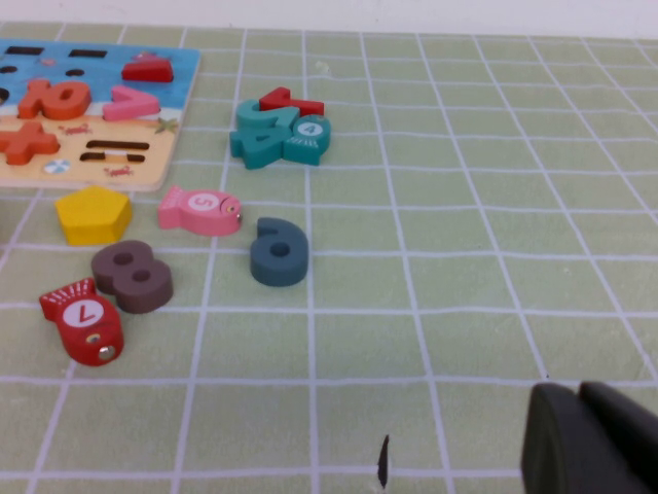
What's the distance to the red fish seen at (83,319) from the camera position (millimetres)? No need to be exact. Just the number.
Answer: 302
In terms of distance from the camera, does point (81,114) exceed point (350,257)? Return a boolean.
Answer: True
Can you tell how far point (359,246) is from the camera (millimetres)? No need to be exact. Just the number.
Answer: 392
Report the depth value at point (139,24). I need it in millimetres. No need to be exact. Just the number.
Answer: 602
